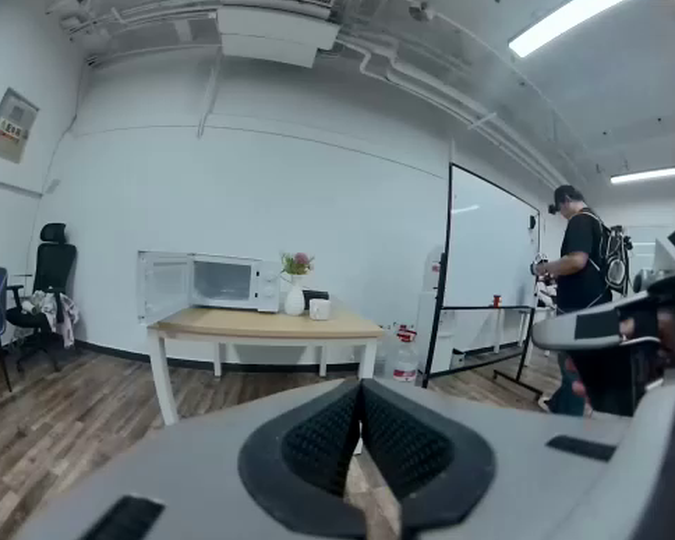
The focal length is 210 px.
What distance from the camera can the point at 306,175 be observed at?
1.820 meters

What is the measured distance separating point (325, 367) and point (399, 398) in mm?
1953

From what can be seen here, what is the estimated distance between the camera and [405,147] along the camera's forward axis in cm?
208.0

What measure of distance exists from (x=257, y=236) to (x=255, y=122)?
108.8 cm

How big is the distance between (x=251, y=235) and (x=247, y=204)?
26.6 cm

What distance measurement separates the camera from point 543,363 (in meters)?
1.928

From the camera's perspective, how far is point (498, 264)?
50.55 inches

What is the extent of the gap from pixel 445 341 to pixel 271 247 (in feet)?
6.198

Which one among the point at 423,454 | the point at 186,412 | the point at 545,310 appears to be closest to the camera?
the point at 423,454

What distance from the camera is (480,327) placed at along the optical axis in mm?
2446

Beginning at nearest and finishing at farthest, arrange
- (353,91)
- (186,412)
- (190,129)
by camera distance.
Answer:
(186,412) → (190,129) → (353,91)

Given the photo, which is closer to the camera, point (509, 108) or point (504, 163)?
point (509, 108)

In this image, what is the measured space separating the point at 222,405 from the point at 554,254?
5459 millimetres

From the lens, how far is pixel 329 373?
1880mm

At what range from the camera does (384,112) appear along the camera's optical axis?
2.004 m

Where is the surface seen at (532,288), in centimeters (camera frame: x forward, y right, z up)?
(145.0, 174.8, -15.8)

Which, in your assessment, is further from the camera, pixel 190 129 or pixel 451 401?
pixel 190 129

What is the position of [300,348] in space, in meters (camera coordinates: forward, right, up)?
(1.853, -0.344, -0.711)

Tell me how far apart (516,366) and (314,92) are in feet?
13.126

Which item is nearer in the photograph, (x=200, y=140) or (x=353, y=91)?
(x=200, y=140)

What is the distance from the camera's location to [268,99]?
5.578ft

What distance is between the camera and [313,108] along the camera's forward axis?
181.3cm

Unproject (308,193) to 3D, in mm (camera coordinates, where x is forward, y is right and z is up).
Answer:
(1832, -261, 686)
